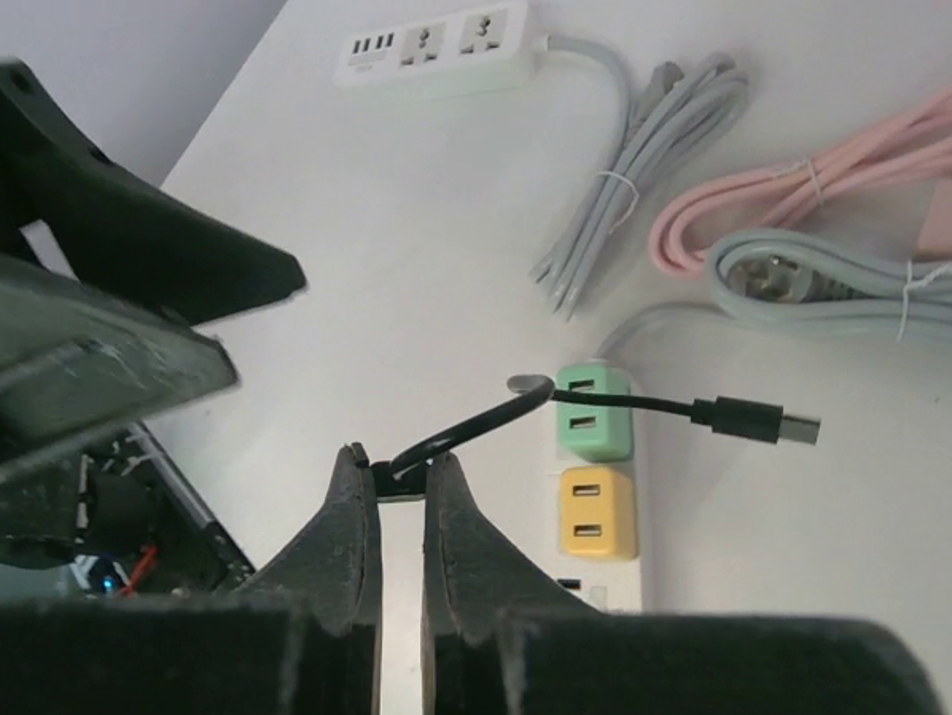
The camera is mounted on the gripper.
Is the yellow adapter too wide to fit in the gripper, which opens to 8.7 centimetres? Return a boolean.

False

To reach the yellow adapter, which is stationary, would the white power strip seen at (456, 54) move closer to the camera or farther from the camera?

closer

From the white power strip, is the yellow adapter down or up in the frame?

down

